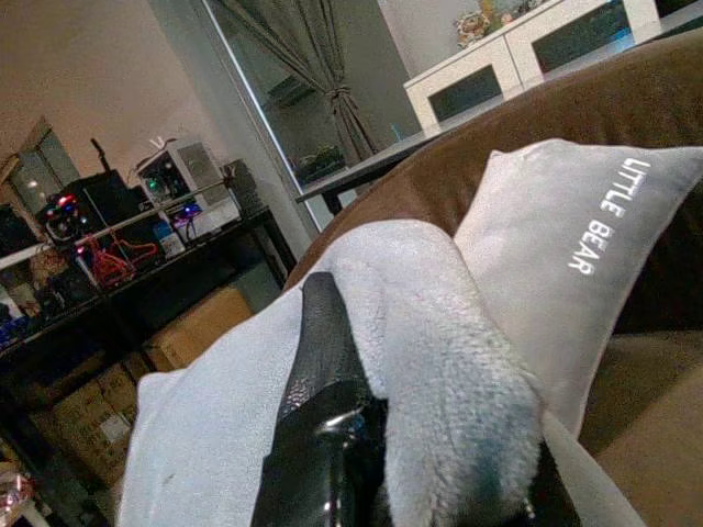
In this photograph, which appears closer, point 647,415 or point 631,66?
point 647,415

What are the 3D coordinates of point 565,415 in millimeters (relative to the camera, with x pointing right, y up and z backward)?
(205, -151, -434)

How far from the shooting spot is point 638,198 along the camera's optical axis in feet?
1.589

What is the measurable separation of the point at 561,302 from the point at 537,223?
0.322 ft

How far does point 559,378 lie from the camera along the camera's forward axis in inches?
17.29

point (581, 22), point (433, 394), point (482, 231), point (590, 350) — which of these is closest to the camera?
point (433, 394)

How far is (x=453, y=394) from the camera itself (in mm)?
65

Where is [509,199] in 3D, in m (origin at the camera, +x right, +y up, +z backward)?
(0.194, 0.077, -0.557)

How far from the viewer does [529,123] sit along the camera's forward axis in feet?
2.266

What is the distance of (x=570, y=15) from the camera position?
48.86 inches

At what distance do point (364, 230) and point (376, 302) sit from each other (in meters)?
0.027

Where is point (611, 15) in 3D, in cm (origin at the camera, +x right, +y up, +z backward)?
(69.3, 66.1, -120.1)

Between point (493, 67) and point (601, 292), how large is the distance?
1139 mm

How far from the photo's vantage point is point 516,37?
132.5cm

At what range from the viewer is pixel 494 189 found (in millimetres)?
598

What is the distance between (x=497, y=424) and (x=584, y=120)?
0.688 metres

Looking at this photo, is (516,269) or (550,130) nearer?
(516,269)

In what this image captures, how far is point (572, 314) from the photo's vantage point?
456 mm

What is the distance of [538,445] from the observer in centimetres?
6.3

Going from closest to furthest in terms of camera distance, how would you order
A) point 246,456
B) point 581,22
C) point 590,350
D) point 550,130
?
point 246,456 → point 590,350 → point 550,130 → point 581,22

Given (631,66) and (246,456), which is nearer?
(246,456)

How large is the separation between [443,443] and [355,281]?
0.033m

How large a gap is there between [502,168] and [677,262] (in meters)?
0.248
